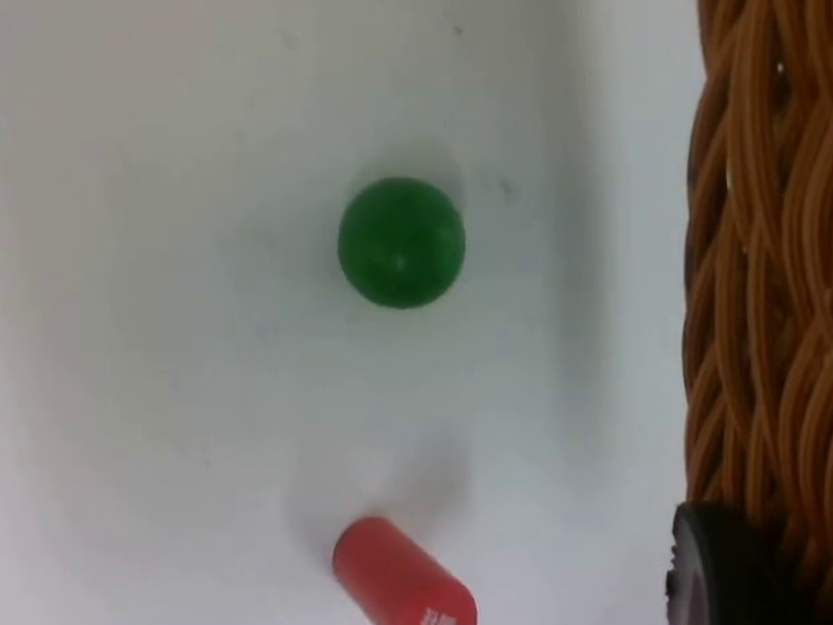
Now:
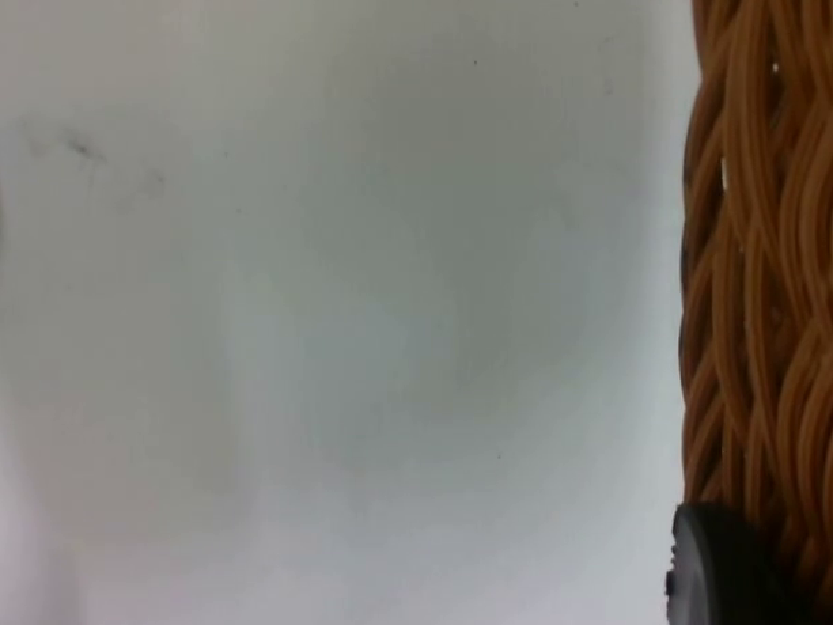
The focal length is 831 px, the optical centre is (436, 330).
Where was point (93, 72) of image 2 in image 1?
[518, 149]
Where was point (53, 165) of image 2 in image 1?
[492, 202]
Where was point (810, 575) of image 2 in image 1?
on the gripper
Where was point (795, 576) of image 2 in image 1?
on the gripper
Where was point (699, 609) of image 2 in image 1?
on the gripper
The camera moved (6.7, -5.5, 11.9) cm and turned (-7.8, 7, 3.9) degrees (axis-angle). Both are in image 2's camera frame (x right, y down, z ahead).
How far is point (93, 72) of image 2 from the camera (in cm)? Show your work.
Match in image 1: (518, 149)
Lens distortion: small
Without the rotation = (518, 149) rotated by (7.8, -7, -3.9) degrees = (400, 25)
Disparity in x = 400 - 93 = 307 px
Pixels from centre = 400 - 436 = -36 px
Depth = (focal length * move right - pixels from centre * move ahead) / disparity = (831 * 6.7 - (-36) * 11.9) / 307 = (5567.7 - (-428.4)) / 307 = 5996.1 / 307 = 19.5 cm
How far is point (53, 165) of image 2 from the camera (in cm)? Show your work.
Match in image 1: (492, 202)
Lens distortion: small
Without the rotation = (492, 202) rotated by (7.8, -7, -3.9) degrees = (377, 83)
Disparity in x = 377 - 53 = 324 px
Pixels from centre = 377 - 436 = -59 px
Depth = (focal length * move right - pixels from centre * move ahead) / disparity = (831 * 6.7 - (-59) * 11.9) / 324 = (5567.7 - (-702.1)) / 324 = 6269.8 / 324 = 19.4 cm
